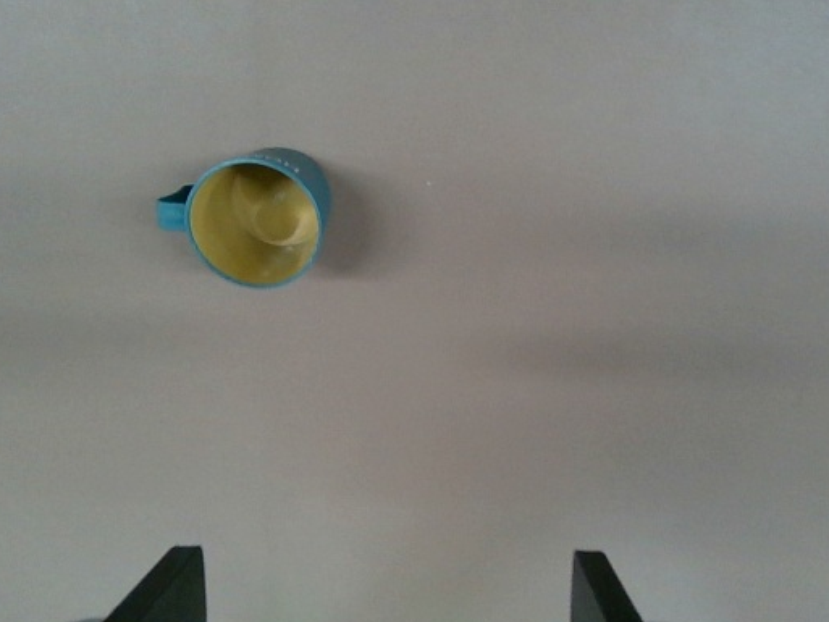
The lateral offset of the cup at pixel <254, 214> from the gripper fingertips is 13 centimetres left.
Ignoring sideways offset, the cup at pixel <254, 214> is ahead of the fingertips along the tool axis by 33 centimetres.
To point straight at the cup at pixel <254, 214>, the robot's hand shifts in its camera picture up.
